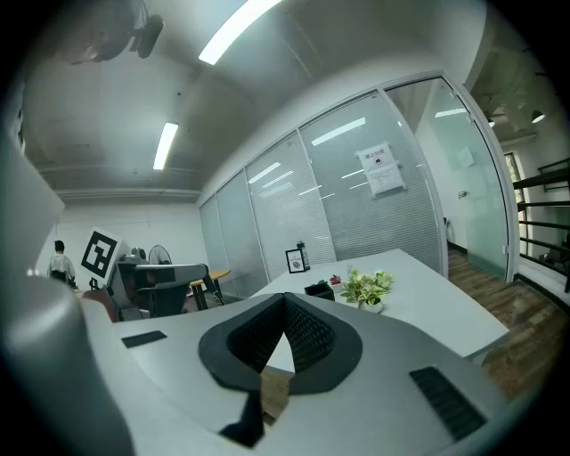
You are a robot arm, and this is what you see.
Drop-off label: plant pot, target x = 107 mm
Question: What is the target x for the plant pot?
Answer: The target x for the plant pot is 107 mm.

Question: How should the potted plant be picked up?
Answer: Gently by its pot, not the leaves.

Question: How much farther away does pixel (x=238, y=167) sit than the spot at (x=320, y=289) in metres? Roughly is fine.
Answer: 1.8 metres

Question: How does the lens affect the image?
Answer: It is a wide fisheye view with curved lines and dark corners.

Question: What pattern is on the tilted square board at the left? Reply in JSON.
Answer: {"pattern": "black and white square fiducial marker"}

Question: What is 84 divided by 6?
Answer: It is 14.

